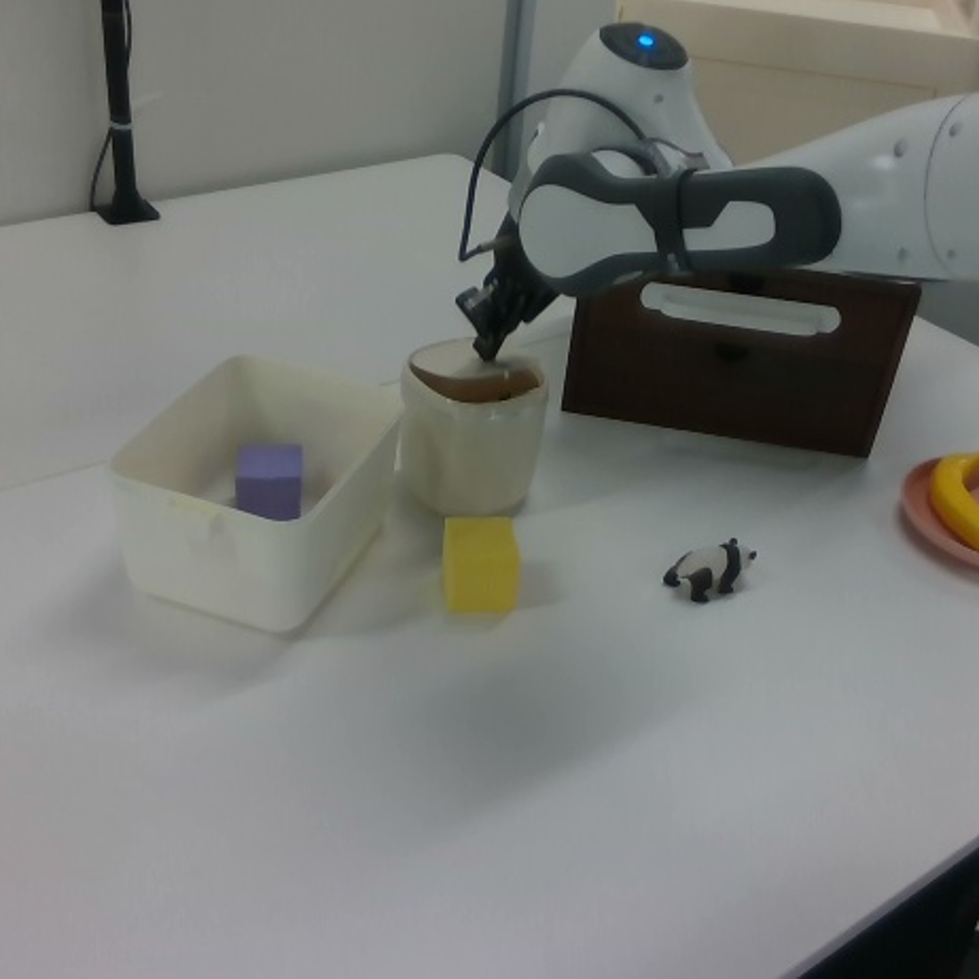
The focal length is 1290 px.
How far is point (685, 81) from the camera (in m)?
0.947
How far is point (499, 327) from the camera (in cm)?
117.3
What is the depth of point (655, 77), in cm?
93.2
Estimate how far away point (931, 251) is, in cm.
75.9
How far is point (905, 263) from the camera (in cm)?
77.8
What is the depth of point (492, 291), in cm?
111.8
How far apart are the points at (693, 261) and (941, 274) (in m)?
0.153
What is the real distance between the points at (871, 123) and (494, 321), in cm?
46.2
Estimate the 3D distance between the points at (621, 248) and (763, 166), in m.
0.115
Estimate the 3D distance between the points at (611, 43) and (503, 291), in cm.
25.0
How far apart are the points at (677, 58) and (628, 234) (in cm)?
17.2
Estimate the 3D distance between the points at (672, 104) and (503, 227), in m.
0.205
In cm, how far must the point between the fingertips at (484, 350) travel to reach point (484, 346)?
2.4
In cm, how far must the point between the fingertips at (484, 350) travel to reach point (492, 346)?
2.4
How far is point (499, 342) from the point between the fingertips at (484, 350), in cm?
2.5
